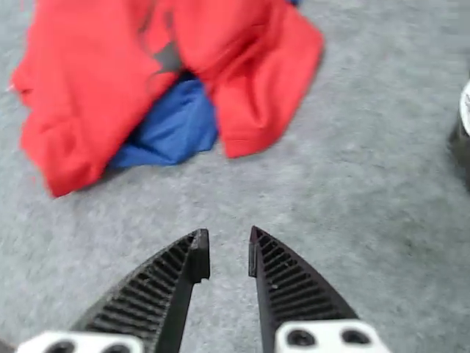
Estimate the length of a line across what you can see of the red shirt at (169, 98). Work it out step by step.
Real size ≈ 20.6 cm
Edges: (21, 98), (302, 98)
Apparent size = 302 - 21 = 281 px
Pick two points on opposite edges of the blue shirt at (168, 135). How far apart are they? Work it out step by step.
Real size ≈ 3.9 cm
Edges: (145, 117), (193, 154)
Apparent size = sqrt((193 - 145)^2 + (154 - 117)^2) = 61 px
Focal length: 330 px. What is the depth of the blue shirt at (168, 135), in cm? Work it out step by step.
Distance = focal length * real size / apparent size = 330 * 3.9 / 61 = 21.1 cm
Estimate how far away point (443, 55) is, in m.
0.19
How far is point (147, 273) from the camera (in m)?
0.10
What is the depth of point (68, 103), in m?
0.21
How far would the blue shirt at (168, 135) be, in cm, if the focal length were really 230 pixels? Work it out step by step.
Distance = focal length * real size / apparent size = 230 * 3.9 / 61 = 14.7 cm
